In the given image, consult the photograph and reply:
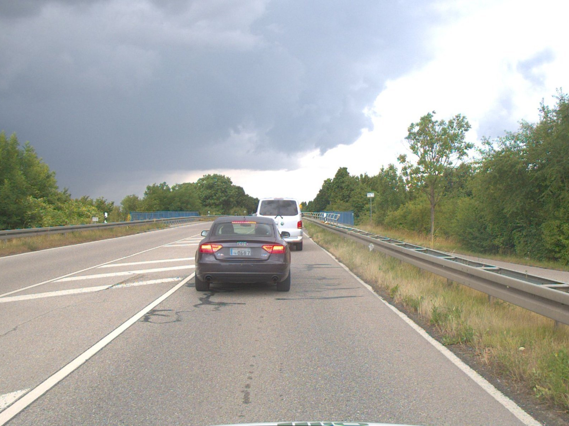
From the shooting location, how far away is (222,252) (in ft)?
33.4

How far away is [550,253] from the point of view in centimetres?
1775

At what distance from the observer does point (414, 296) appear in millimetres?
9040

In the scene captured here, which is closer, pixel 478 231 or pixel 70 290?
pixel 70 290

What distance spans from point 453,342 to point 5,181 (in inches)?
1044

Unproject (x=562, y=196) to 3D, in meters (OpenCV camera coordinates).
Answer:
(7.83, -0.44, 16.06)

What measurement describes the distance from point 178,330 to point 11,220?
23844mm

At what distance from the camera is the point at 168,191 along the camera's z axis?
76.6m

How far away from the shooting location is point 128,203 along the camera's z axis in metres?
74.1

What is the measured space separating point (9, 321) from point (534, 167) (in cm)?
1720

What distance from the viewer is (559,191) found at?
17.6 m

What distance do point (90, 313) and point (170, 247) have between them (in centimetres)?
1557

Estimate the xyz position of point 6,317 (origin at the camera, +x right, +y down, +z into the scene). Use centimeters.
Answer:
(-395, 142, 823)

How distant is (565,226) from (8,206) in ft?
77.8

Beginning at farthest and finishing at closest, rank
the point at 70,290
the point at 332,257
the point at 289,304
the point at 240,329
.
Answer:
the point at 332,257 > the point at 70,290 > the point at 289,304 > the point at 240,329

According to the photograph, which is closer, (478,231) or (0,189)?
(478,231)

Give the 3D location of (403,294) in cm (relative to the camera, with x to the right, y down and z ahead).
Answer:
(199, 129, 956)

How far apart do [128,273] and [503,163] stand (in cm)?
1198

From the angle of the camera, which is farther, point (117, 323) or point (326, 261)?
point (326, 261)

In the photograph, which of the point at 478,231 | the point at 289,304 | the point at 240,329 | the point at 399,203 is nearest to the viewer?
the point at 240,329

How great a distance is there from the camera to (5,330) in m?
7.39

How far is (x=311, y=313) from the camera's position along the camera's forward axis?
28.3 ft

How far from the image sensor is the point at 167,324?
786cm
